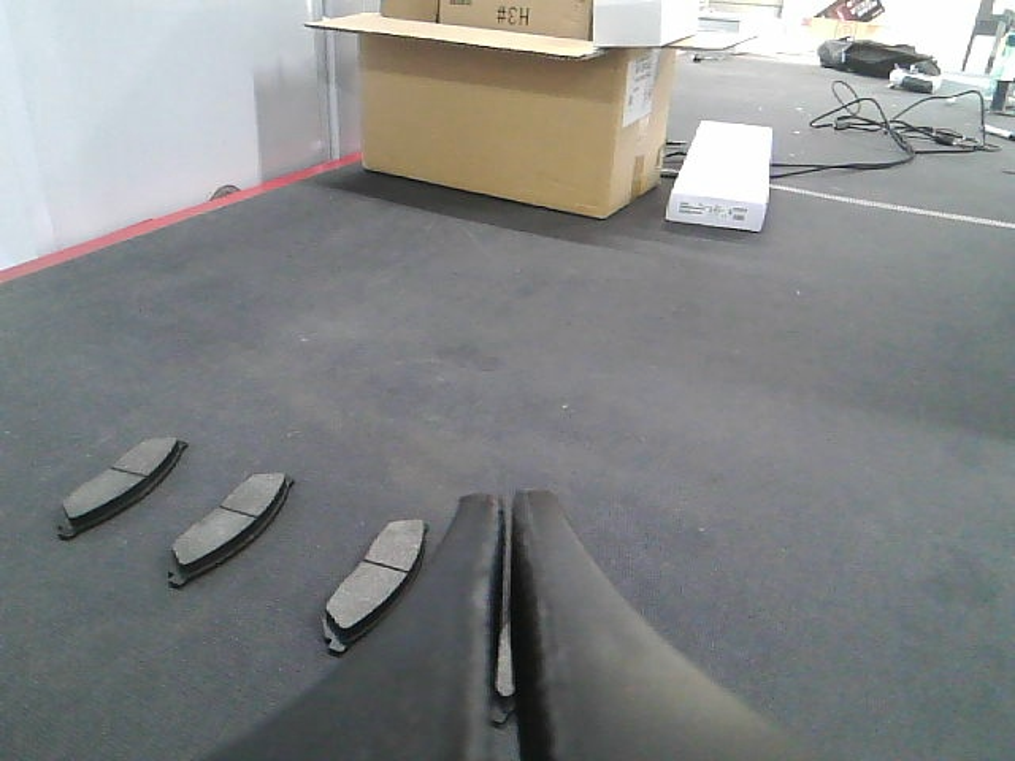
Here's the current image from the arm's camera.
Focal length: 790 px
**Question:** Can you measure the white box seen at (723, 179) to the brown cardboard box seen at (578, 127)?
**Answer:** 25.9 cm.

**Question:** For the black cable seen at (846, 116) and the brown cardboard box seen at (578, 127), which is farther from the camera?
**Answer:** The black cable.

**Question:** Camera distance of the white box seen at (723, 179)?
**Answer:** 122.8 cm.

